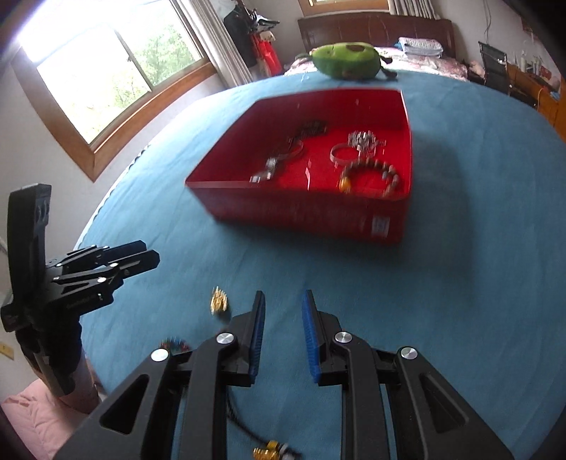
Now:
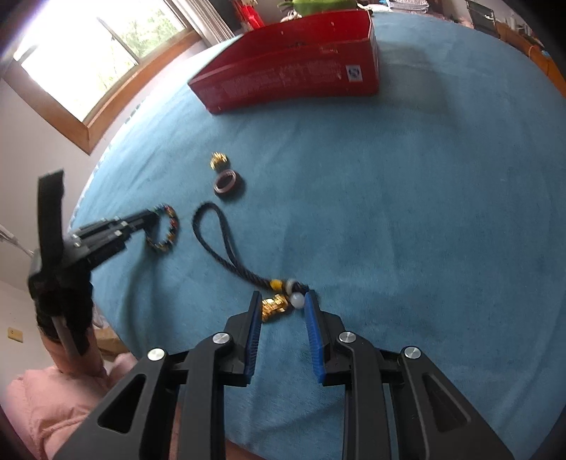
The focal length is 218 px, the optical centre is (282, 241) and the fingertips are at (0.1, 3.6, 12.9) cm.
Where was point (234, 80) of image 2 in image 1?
[238, 200]
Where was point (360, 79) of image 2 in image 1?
[385, 234]
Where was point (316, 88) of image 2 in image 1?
[331, 231]
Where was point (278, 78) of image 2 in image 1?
[289, 212]
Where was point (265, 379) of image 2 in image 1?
out of view
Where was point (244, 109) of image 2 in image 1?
[248, 228]
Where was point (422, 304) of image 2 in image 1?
out of view
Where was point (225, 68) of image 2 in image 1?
[228, 185]
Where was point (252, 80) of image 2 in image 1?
[259, 205]
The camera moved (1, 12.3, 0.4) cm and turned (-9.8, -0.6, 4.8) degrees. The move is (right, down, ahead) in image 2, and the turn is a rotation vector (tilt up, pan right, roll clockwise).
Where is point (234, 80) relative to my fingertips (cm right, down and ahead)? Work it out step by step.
Same point in image 1: (238, 200)
Lens distortion: too large to triangulate
Depth by eye ≈ 21.1 cm
Right of the camera ≈ -6.0 cm
Down from the camera ≈ -20.0 cm
From the fingertips = (right, down, depth) − fingertips = (-6.0, -20.0, 21.1) − (0.1, 3.6, 12.9) = (-6.1, -23.6, 8.2) cm
Would the fingertips close on that exact spot? no
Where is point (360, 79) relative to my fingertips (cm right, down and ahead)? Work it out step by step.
Same point in image 1: (385, 234)
Lens distortion: too large to triangulate
Depth by eye ≈ 16.8 cm
Right of the camera ≈ 8.0 cm
Down from the camera ≈ -16.7 cm
From the fingertips = (right, down, depth) − fingertips = (8.0, -16.7, 16.8) − (0.1, 3.6, 12.9) = (7.9, -20.3, 3.9) cm
Would the fingertips close on that exact spot? no
